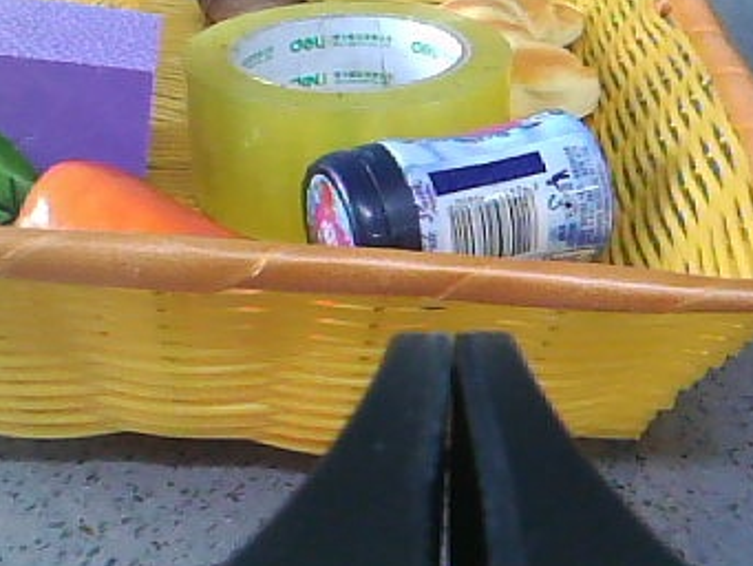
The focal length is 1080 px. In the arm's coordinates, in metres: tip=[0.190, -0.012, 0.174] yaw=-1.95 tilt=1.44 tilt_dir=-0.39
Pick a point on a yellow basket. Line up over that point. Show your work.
Yellow basket: pixel (723, 175)
Where the gripper would land: below the image
Gap right in the image ≈ 0.074 m
Gap up in the image ≈ 0.171 m
Image right, in the arm's axes = (cos(yaw), sin(yaw)) = (cos(-1.95), sin(-1.95)) = (-0.370, -0.929)
Image up, in the arm's axes = (-sin(yaw), cos(yaw)) = (0.929, -0.370)
Move = gap right × image right + gap up × image up = 0.074 × (-0.370, -0.929) + 0.171 × (0.929, -0.370) = (0.131, -0.132) m
Goal = tip + move = (0.190, -0.012) + (0.131, -0.132) = (0.321, -0.144) m
Length of the move = √(0.131² + (-0.132)²) = 0.186 m
Lined up before the move (within 0.02 m)? 0.186 ≥ 0.02, so no
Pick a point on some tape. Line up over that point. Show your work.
Tape: pixel (350, 111)
Where the gripper would land: below the image
Gap right in the image ≈ -0.031 m
Gap up in the image ≈ 0.205 m
Image right, in the arm's axes = (cos(yaw), sin(yaw)) = (cos(-1.95), sin(-1.95)) = (-0.370, -0.929)
Image up, in the arm's axes = (-sin(yaw), cos(yaw)) = (0.929, -0.370)
Move = gap right × image right + gap up × image up = -0.031 × (-0.370, -0.929) + 0.205 × (0.929, -0.370) = (0.202, -0.047) m
Goal = tip + move = (0.190, -0.012) + (0.202, -0.047) = (0.392, -0.059) m
Length of the move = √(0.202² + (-0.047)²) = 0.207 m
Lined up before the move (within 0.02 m)? 0.207 ≥ 0.02, so no
